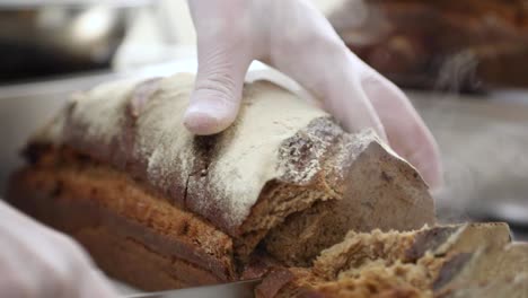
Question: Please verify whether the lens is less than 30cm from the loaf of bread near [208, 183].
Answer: no

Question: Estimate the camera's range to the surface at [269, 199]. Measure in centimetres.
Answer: 61.1

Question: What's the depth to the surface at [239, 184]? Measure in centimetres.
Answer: 62.4

